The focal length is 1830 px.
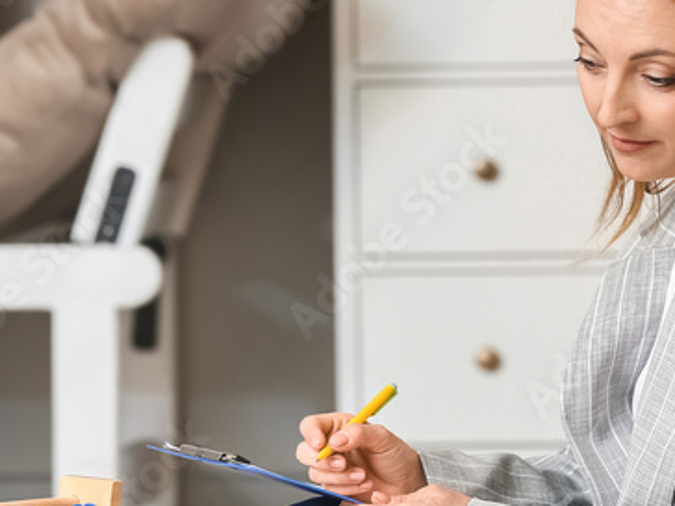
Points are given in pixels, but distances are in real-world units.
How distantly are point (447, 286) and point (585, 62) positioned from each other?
3.65 feet

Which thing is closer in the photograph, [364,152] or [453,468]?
[453,468]

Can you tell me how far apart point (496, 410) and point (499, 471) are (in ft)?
3.19

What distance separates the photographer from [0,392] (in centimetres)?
257

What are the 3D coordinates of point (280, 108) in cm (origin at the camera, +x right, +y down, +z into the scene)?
(-8, -21, 261)

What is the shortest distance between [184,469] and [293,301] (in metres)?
0.29

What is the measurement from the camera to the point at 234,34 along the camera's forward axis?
2.16m

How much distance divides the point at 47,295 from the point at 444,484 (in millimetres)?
913

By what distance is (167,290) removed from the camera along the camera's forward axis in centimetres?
247

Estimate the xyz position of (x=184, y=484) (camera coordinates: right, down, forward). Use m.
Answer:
(-0.21, 0.33, 2.56)

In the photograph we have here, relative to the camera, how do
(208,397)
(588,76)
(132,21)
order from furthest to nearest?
1. (208,397)
2. (132,21)
3. (588,76)

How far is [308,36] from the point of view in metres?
2.61

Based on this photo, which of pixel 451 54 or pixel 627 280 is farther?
pixel 451 54

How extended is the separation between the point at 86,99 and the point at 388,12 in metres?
0.41

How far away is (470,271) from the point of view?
87.1 inches

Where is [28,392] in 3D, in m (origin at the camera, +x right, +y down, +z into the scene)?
(-0.44, 0.20, 2.58)

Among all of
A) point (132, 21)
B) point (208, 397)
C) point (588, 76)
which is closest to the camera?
point (588, 76)

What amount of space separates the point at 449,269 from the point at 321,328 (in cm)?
45

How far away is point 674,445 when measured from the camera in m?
1.07

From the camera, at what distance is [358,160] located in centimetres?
221

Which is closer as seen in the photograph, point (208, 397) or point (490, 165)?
point (490, 165)

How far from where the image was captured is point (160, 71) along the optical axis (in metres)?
2.05

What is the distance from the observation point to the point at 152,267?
80.3 inches
